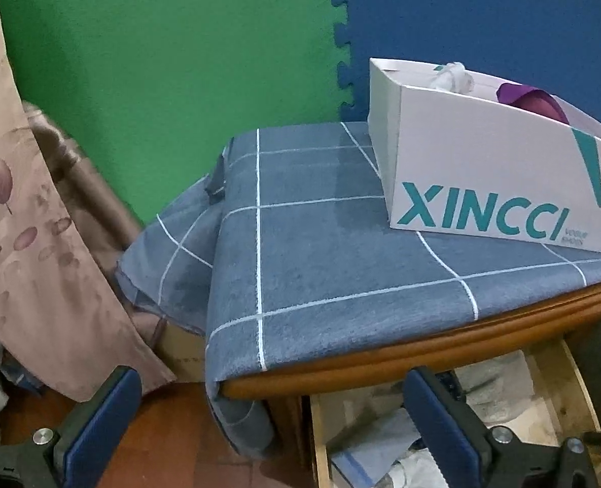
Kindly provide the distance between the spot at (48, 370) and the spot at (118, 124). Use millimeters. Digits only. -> 486
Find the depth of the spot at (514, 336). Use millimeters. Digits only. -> 169
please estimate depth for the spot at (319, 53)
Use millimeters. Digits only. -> 456
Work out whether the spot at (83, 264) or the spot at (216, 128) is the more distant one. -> spot at (216, 128)
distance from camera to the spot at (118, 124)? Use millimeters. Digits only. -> 489
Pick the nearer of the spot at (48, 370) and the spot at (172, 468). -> spot at (48, 370)
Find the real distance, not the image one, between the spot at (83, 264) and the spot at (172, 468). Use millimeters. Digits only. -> 437
